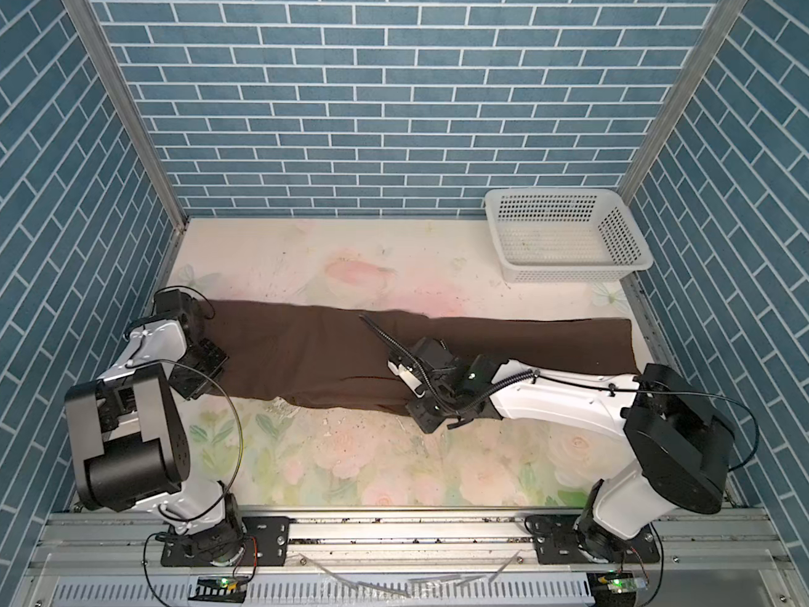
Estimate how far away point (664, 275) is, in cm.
106.1
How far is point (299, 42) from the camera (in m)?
0.901
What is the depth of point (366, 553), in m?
0.744
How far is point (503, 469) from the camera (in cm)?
83.2
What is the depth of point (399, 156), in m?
1.115
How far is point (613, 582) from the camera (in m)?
0.733
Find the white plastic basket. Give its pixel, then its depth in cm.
(561, 235), 120.2 cm
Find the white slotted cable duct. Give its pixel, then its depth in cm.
(499, 590), 71.5 cm
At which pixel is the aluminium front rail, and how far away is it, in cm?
(435, 546), 76.1 cm
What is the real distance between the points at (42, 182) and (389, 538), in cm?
84.0
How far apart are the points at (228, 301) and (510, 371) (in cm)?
70.5
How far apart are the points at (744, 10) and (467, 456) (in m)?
0.964
